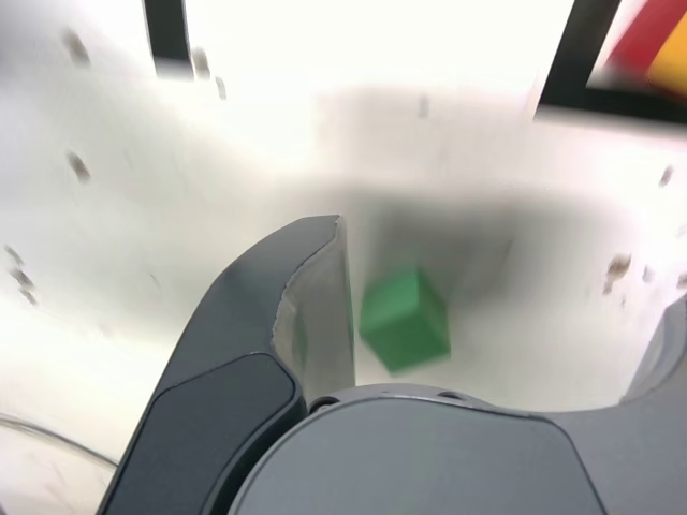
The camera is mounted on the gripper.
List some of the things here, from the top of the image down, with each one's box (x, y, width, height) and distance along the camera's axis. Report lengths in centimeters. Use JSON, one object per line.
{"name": "red block", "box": [610, 0, 77, 78], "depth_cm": 18.0}
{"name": "green cube", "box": [360, 270, 90, 102], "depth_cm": 23.3}

